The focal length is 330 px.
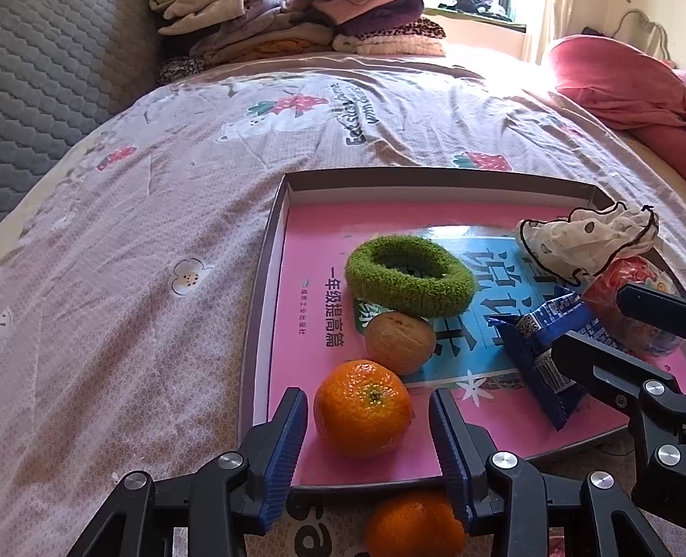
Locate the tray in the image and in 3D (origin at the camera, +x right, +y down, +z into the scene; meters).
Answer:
(261, 329), at (-0.043, 0.026, 0.168)

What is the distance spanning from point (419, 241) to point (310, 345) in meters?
0.093

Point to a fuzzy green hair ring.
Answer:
[410, 276]

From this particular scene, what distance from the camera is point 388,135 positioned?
0.364m

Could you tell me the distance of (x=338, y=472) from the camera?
129mm

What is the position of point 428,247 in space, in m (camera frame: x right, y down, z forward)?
(0.053, -0.020, 0.202)

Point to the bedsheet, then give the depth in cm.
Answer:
(106, 275), 22.1 cm

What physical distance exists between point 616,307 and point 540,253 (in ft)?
0.222

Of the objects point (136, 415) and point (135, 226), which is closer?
point (136, 415)

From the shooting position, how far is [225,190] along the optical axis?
29.5cm

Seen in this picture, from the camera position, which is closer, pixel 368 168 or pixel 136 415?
pixel 136 415

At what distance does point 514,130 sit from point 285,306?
0.422 meters

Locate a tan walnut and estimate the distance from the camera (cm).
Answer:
(400, 336), 14.9 cm

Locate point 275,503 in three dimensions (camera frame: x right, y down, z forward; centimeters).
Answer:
(-1.8, 5.6, 6.9)

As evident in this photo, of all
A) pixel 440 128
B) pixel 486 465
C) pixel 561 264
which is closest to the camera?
pixel 486 465

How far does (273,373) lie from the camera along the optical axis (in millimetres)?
166

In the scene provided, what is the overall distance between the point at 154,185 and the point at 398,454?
1.130 ft

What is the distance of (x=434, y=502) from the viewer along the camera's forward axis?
95mm

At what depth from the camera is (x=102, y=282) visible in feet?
0.707

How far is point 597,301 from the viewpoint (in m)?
0.166

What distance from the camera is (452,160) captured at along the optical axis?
33.6cm
